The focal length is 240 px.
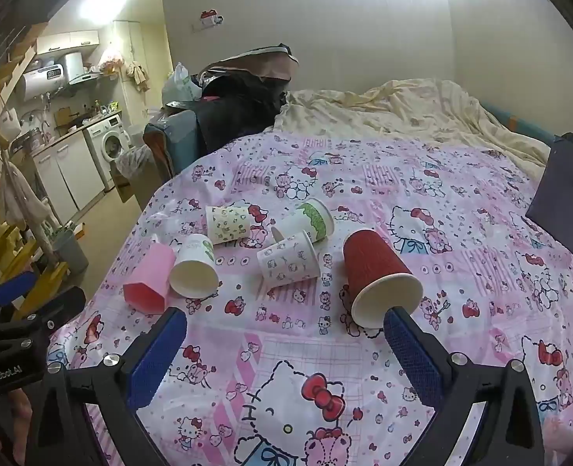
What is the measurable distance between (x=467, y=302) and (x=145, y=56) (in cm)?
388.5

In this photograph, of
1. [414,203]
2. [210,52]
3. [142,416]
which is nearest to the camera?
[142,416]

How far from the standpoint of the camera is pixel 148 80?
2342 mm

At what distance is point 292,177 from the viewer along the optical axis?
58.4cm

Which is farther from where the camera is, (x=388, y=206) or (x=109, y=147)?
(x=109, y=147)

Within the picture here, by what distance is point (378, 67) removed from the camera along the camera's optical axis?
4.139 ft

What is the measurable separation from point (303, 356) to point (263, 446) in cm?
11.5

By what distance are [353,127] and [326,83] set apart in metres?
0.708

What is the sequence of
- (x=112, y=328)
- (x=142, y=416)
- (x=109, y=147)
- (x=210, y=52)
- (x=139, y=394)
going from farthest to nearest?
(x=109, y=147)
(x=210, y=52)
(x=112, y=328)
(x=142, y=416)
(x=139, y=394)

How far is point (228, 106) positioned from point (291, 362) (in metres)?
0.962

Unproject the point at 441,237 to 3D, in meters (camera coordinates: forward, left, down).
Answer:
(0.364, -0.277, 0.006)

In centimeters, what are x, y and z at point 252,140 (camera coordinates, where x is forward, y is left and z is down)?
(70.4, 10.5, -28.8)

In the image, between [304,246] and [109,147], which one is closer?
[304,246]

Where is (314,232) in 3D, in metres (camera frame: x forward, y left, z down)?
(0.366, -0.042, 0.000)

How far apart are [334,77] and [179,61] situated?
44.50 inches

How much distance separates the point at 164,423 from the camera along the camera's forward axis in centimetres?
16.2

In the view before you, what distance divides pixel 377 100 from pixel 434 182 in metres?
0.987

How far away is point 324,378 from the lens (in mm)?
221

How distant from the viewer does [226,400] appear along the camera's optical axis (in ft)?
0.652

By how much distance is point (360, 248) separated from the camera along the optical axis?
297 mm

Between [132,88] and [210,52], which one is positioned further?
[132,88]

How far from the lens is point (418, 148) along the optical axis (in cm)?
72.5

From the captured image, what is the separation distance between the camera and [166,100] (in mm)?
1010
